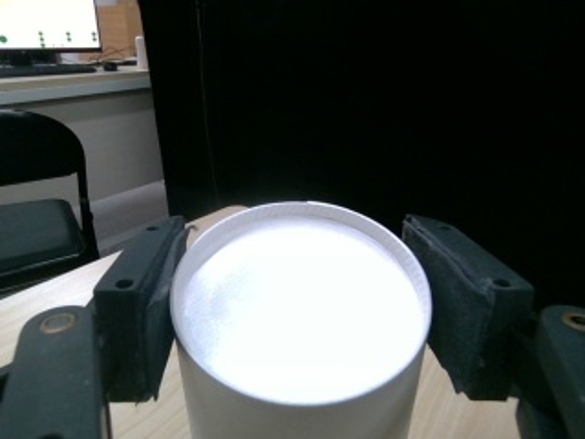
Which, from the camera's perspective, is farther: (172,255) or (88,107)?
(88,107)

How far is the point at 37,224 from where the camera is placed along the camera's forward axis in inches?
39.11

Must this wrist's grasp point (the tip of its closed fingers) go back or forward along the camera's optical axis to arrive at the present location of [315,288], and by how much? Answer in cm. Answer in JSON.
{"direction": "back", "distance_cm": 2.6}

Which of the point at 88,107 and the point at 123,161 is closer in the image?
the point at 88,107

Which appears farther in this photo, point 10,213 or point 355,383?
point 10,213

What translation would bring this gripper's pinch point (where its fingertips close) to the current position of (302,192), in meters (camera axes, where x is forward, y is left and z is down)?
(1.207, -0.031, -0.095)

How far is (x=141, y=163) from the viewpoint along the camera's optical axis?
1.611m

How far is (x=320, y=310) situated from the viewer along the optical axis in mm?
84

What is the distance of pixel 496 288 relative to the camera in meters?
0.073

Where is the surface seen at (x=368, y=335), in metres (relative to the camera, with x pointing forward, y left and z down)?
(0.080, -0.015, 0.023)

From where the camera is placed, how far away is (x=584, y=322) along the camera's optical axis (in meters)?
0.069

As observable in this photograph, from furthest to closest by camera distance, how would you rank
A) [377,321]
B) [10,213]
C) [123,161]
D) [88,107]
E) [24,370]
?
[123,161]
[88,107]
[10,213]
[377,321]
[24,370]

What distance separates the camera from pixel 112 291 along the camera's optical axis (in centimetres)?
6.7

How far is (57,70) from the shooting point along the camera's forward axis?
4.563 ft

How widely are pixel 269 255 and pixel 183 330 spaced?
0.026m

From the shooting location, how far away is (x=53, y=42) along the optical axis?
144.5 cm

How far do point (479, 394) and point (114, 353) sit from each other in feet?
0.230

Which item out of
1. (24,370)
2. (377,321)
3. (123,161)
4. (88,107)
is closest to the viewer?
(24,370)

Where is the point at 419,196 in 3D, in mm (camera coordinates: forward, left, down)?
(1075, -331, -60)

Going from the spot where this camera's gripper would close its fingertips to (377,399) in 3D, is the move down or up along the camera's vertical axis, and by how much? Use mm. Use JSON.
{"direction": "down", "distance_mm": 24}

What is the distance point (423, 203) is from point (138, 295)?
1.071 metres

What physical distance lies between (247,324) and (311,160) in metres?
1.207

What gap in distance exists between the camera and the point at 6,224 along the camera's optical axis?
98.3 cm

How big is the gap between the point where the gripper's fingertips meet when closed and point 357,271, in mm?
28

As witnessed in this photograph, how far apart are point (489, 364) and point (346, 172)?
3.743 ft

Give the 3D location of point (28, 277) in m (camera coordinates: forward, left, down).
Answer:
(0.867, 0.614, 0.134)

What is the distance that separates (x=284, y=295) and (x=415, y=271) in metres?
0.029
